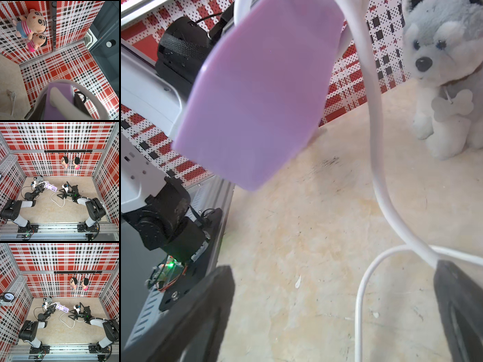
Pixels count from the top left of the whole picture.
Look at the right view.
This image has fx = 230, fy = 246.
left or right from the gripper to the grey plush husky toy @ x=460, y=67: Right
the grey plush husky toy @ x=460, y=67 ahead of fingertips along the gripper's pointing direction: 25.3 centimetres
